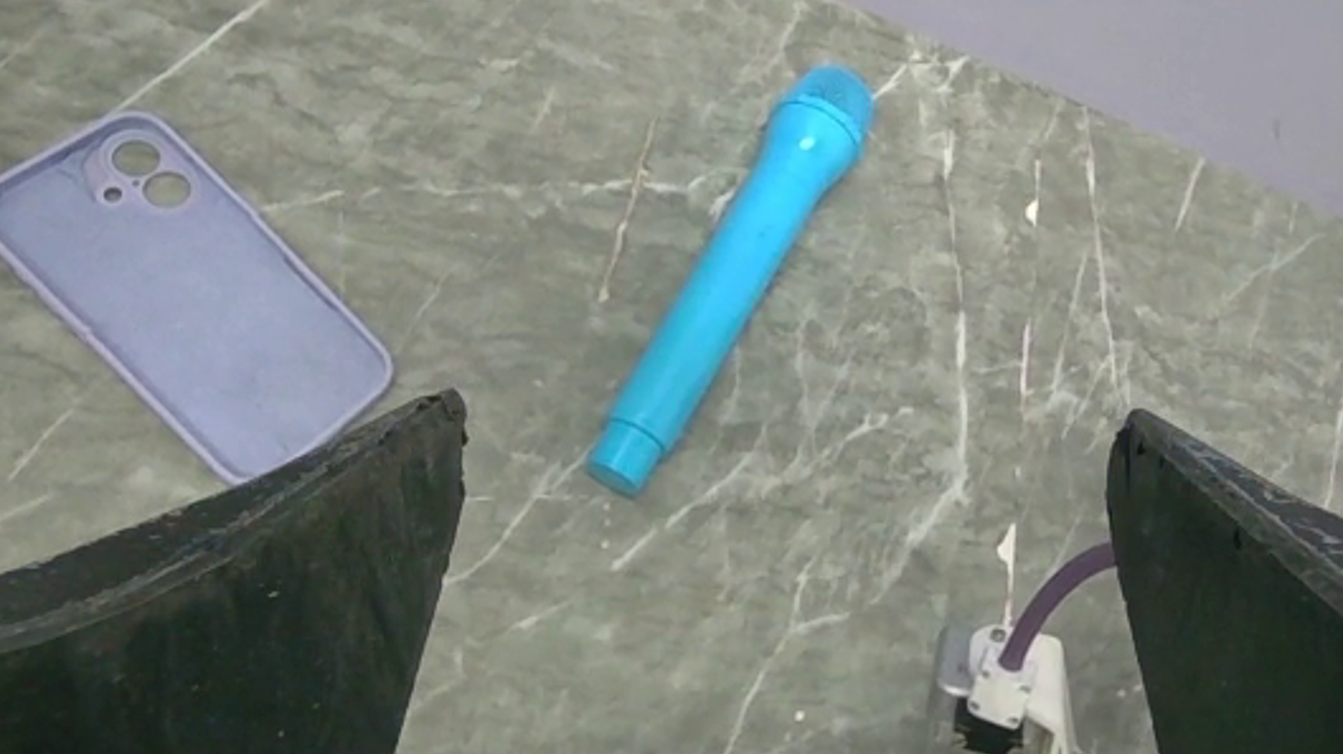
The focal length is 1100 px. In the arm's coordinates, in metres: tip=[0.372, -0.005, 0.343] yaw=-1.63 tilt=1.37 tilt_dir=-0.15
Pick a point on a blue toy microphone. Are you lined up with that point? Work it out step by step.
Blue toy microphone: at (821, 115)
Where the gripper would land if lowered straight down: (445, 690)
Error right in the picture ≈ 0.125 m
Error up in the picture ≈ 0.267 m
Picture right, in the arm's axes = (cos(yaw), sin(yaw)) = (cos(-1.63), sin(-1.63)) = (-0.059, -0.998)
Picture up, in the arm's axes = (-sin(yaw), cos(yaw)) = (0.998, -0.059)
Move = error right × picture right + error up × picture up = 0.125 × (-0.059, -0.998) + 0.267 × (0.998, -0.059) = (0.259, -0.141) m
New position = tip + move = (0.372, -0.005) + (0.259, -0.141) = (0.631, -0.146) m
Length of the move = √(0.259² + (-0.141)²) = 0.295 m
Lined up (within 0.02 m)? 0.295 ≥ 0.02, so no
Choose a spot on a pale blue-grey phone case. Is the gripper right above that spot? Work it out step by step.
Pale blue-grey phone case: at (178, 285)
Where the gripper would land if lowered straight down: (445, 690)
Error right in the picture ≈ -0.124 m
Error up in the picture ≈ 0.140 m
Picture right, in the arm's axes = (cos(yaw), sin(yaw)) = (cos(-1.63), sin(-1.63)) = (-0.059, -0.998)
Picture up, in the arm's axes = (-sin(yaw), cos(yaw)) = (0.998, -0.059)
Move = error right × picture right + error up × picture up = -0.124 × (-0.059, -0.998) + 0.140 × (0.998, -0.059) = (0.147, 0.115) m
New position = tip + move = (0.372, -0.005) + (0.147, 0.115) = (0.519, 0.110) m
Length of the move = √(0.147² + 0.115²) = 0.187 m
Lined up (within 0.02 m)? 0.187 ≥ 0.02, so no
